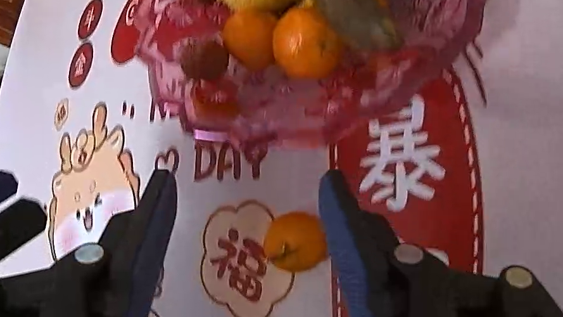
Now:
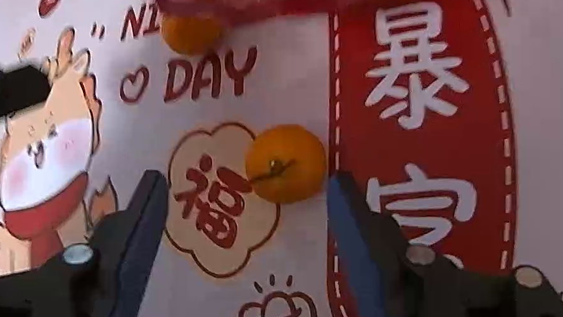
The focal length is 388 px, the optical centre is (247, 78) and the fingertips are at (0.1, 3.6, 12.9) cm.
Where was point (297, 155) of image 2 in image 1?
[305, 238]
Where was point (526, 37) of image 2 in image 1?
[499, 124]
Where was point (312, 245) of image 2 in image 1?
[320, 302]
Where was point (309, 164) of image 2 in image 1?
[314, 244]
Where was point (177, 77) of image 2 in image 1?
[203, 159]
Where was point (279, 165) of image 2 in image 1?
[290, 248]
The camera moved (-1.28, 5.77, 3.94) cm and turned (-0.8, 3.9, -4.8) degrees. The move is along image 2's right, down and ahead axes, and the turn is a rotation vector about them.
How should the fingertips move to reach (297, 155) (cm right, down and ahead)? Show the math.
In image 1: (305, 238)
Lens distortion: too large to triangulate
Depth by eye ≈ 17.2 cm
Right of the camera = (x - centre x) × depth / focal length = (297 - 247) × 17.2 / 388 = 2.2 cm
Down from the camera = (y - centre y) × depth / focal length = (155 - 78) × 17.2 / 388 = 3.4 cm
From the fingertips = (right, down, depth) - fingertips = (2.2, 3.4, 17.2) - (0.1, 3.6, 12.9) = (2.1, -0.2, 4.3) cm
Is that point where the fingertips would close? no
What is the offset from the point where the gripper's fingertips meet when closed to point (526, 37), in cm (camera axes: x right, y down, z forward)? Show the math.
In image 1: (499, 124)
Lens distortion: too large to triangulate
Depth by eye ≈ 16.3 cm
Right of the camera ≈ 14.6 cm
Down from the camera ≈ -2.2 cm
From the fingertips = (right, down, depth) - fingertips = (14.6, -2.2, 16.3) - (0.1, 3.6, 12.9) = (14.5, -5.8, 3.4) cm
Is that point where the fingertips would close? no
